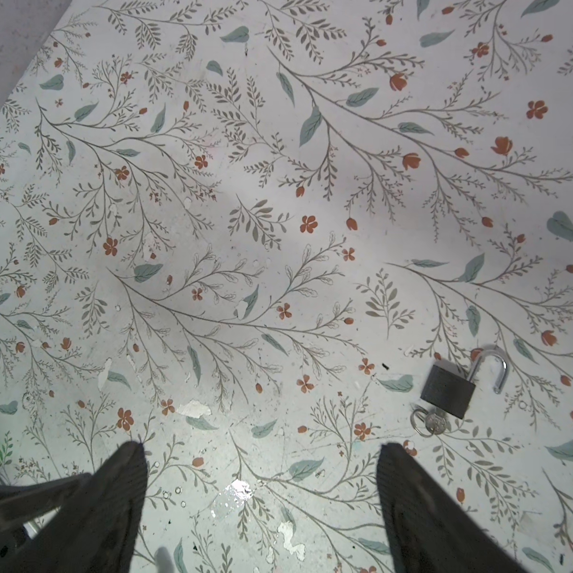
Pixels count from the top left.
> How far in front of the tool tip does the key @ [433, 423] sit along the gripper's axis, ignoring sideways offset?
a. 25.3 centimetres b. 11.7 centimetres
b
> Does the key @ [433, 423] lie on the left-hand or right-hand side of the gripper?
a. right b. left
a
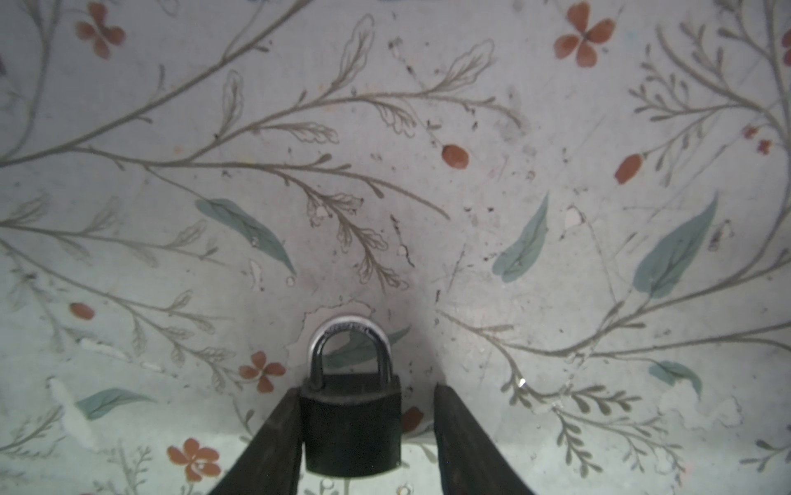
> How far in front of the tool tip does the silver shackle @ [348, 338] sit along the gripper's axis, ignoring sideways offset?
0.8 centimetres.
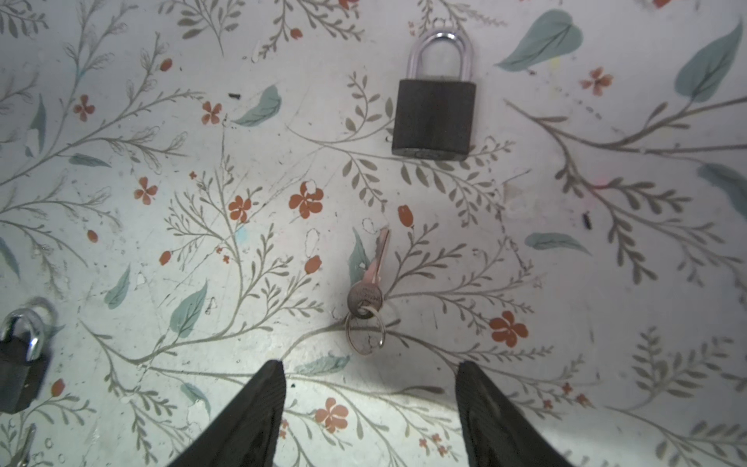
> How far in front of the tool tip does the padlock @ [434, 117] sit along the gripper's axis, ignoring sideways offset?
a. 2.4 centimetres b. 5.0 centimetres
b
